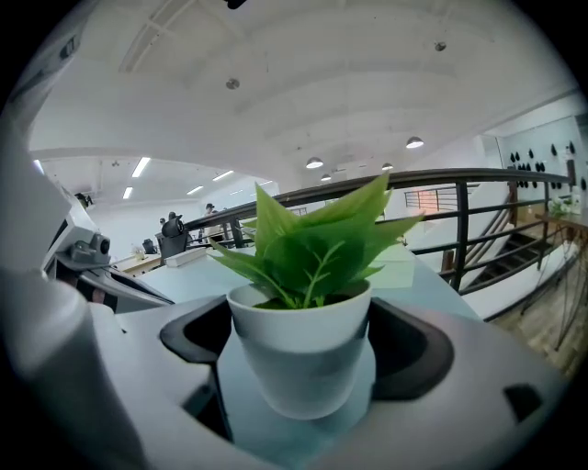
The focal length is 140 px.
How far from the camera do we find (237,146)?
296.4 cm

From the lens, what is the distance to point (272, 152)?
452.5cm

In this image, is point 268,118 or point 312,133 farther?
point 312,133

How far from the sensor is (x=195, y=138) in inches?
74.69

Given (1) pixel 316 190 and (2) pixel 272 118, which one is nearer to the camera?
(1) pixel 316 190

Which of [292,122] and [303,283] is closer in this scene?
[303,283]

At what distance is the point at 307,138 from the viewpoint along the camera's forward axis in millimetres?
4321

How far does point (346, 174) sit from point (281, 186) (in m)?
3.10

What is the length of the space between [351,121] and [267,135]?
105.69 inches

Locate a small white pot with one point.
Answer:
(299, 352)

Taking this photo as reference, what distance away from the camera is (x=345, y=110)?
3009 mm

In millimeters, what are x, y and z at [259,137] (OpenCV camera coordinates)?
(-1155, -2909, 3706)

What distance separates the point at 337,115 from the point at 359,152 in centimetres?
274.3

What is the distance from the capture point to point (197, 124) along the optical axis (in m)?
1.86

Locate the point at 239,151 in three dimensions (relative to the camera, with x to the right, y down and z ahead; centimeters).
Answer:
(-145.6, -201.1, 306.4)

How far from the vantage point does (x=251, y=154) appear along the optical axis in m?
3.51

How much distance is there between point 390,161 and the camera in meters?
5.12
